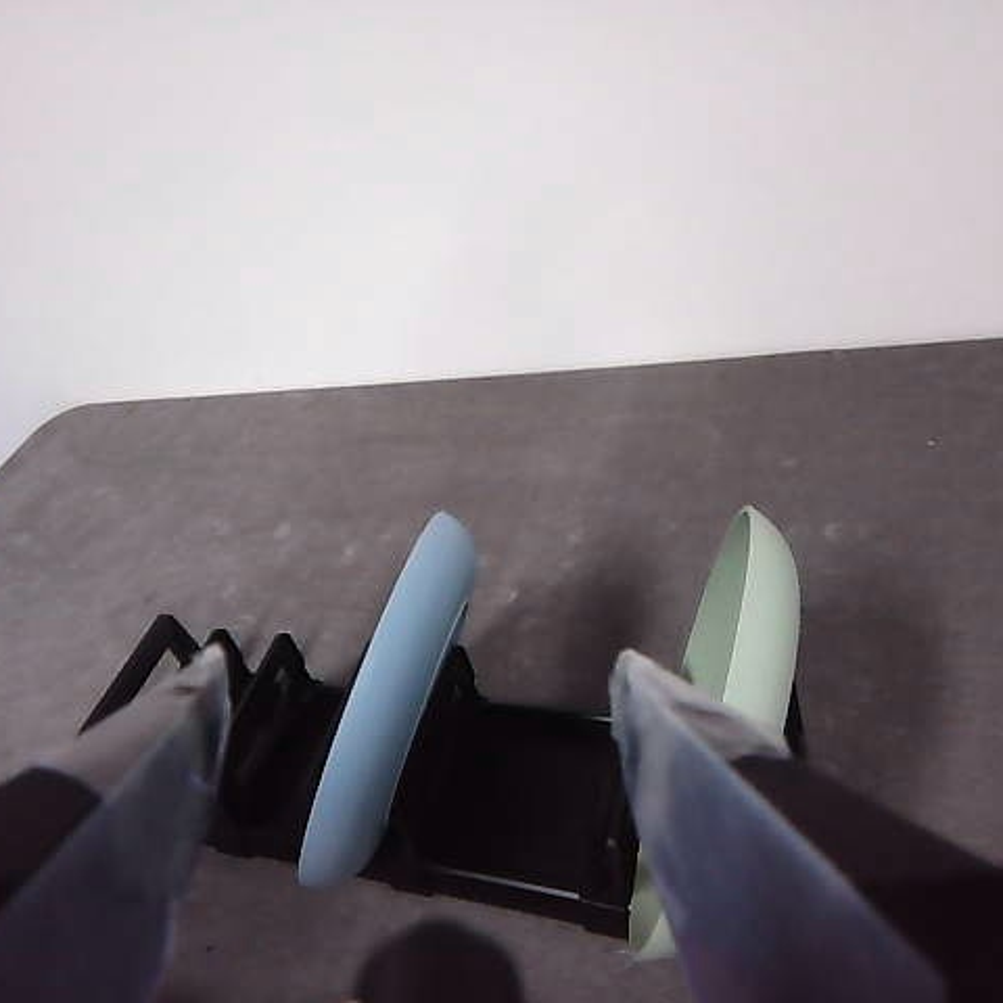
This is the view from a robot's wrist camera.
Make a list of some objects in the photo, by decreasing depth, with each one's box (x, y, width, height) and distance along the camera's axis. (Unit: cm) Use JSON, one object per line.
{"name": "blue plate", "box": [297, 512, 179, 376], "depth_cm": 40.4}
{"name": "light green bowl", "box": [629, 506, 171, 453], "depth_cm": 32.8}

